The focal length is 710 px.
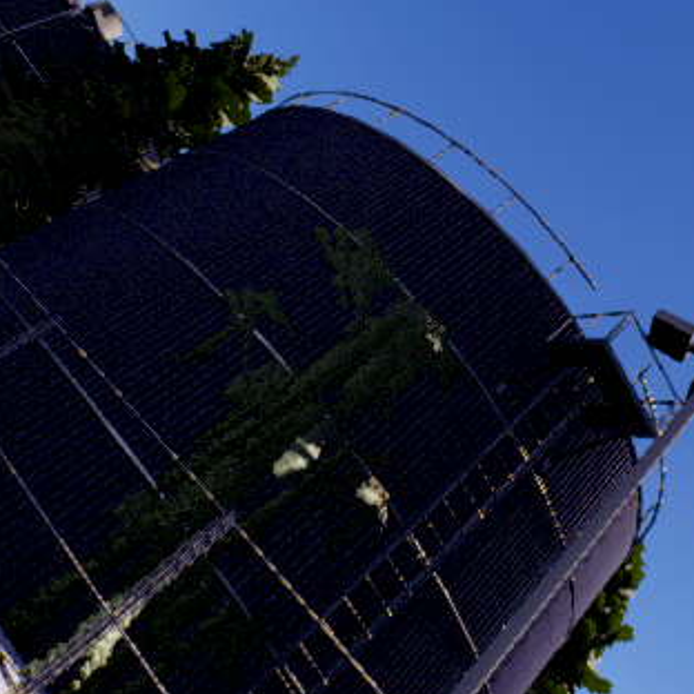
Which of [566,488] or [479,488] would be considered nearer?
[479,488]

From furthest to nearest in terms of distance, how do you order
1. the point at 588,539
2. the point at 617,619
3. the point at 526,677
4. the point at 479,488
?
the point at 617,619 > the point at 526,677 > the point at 479,488 > the point at 588,539

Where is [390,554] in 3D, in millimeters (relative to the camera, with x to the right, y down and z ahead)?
(883, 3818, 14129)

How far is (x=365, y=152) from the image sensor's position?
56.8ft

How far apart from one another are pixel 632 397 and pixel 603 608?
1796cm

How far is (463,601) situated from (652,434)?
5126 millimetres

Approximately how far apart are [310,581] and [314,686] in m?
1.61

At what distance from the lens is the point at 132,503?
1289 cm

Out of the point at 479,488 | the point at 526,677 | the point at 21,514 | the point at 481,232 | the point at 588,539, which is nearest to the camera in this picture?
the point at 588,539

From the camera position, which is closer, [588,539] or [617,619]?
[588,539]

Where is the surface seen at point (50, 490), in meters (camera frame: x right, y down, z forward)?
(-4.86, 2.27, 12.77)

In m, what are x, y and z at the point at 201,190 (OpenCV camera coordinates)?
(-3.47, -3.84, 17.12)

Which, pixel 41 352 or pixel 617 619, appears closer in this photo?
pixel 41 352

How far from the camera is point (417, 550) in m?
14.4

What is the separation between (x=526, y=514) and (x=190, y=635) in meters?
7.18

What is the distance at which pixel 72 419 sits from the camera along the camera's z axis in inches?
525

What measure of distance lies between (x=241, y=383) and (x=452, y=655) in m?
6.92

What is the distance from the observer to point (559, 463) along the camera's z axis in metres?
16.2

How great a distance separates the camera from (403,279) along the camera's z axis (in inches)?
608

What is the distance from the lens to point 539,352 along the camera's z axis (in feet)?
52.4

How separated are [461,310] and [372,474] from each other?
404 cm

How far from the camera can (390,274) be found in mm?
15318

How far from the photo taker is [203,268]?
15.2 meters
